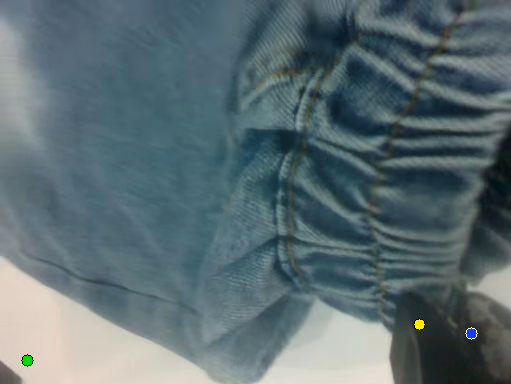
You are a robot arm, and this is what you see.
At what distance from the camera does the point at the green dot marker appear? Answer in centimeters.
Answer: Maybe 36.1 cm.
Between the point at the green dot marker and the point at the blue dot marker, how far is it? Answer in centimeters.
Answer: Approximately 34.6 cm.
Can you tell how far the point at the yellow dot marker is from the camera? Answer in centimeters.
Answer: I'd say 10.5 cm.
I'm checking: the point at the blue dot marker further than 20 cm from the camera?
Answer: No.
